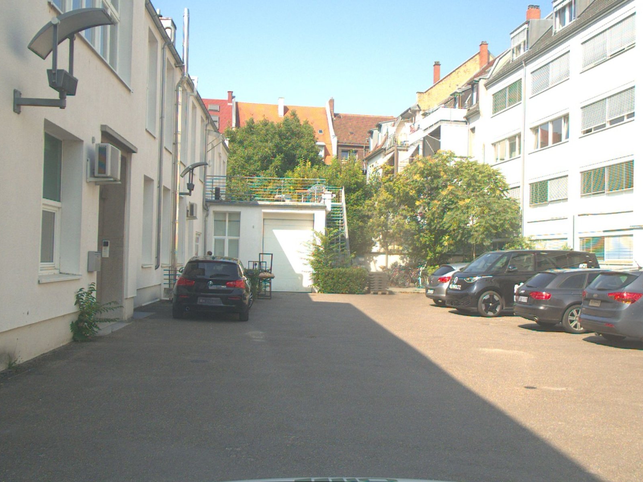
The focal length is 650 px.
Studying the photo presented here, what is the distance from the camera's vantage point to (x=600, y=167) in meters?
32.8

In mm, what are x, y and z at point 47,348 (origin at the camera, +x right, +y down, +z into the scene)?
(-3828, 1424, 9006)

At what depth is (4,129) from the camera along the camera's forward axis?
24.7ft

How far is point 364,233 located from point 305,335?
2878cm

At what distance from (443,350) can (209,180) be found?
23963 mm

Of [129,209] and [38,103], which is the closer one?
[38,103]

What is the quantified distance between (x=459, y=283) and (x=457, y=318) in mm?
2189

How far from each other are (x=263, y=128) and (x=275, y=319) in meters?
49.9

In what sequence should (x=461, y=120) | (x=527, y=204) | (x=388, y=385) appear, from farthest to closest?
(x=461, y=120) → (x=527, y=204) → (x=388, y=385)

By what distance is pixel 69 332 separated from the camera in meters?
9.97

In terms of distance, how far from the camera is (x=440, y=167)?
38076mm

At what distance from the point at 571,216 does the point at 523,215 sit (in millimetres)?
4938

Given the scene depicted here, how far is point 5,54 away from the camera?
24.4 ft

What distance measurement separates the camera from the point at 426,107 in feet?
187

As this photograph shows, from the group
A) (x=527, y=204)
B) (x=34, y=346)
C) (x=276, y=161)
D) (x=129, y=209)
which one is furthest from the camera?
(x=276, y=161)

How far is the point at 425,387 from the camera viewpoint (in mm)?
7837

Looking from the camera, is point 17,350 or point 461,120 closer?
point 17,350

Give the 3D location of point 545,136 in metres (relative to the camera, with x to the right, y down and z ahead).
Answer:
(13.05, -5.82, 38.00)

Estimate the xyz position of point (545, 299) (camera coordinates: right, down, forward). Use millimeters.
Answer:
(5053, 1248, 14737)

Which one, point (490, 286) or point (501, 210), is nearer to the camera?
point (490, 286)

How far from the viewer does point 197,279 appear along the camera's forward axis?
14589 mm

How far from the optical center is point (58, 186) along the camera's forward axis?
10.4 metres

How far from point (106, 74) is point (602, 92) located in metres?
25.8
